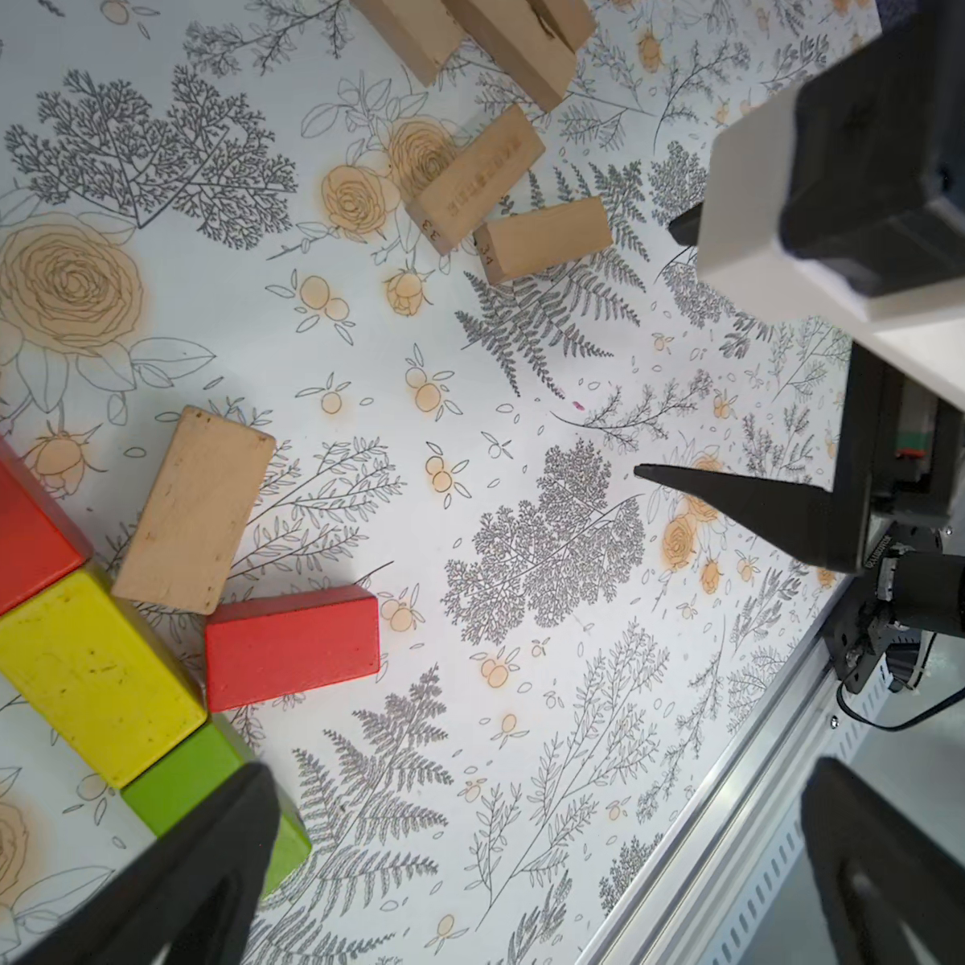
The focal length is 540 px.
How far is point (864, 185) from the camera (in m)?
0.09
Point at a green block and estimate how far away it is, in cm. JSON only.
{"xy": [210, 755], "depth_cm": 17.8}
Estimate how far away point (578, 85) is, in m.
0.29
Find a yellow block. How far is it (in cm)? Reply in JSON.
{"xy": [75, 648], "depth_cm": 15.9}
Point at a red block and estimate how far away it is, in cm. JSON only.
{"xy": [301, 641], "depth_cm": 19.4}
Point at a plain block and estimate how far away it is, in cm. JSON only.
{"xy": [204, 490], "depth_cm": 17.7}
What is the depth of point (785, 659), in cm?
40.6
